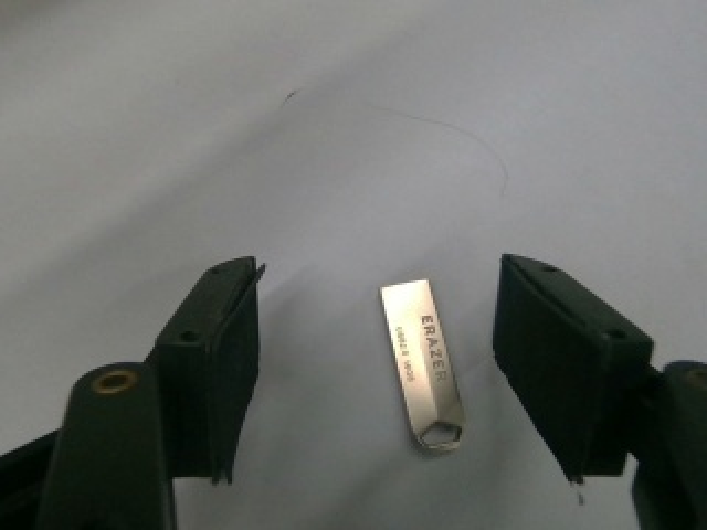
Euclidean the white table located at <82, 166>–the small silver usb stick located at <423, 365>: 0.103 m
